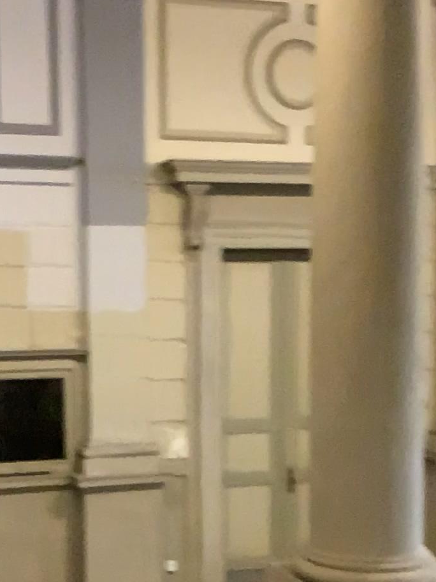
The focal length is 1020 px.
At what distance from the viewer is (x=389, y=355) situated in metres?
4.76

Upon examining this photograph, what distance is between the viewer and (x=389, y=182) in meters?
4.79

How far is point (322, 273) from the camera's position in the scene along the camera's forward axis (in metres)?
4.74

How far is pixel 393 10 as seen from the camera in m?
4.82

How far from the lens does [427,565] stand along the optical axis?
4.85m

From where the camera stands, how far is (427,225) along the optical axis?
488cm

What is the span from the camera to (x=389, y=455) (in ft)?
15.6

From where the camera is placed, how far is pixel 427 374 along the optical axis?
491 centimetres

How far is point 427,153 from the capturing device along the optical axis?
4888mm
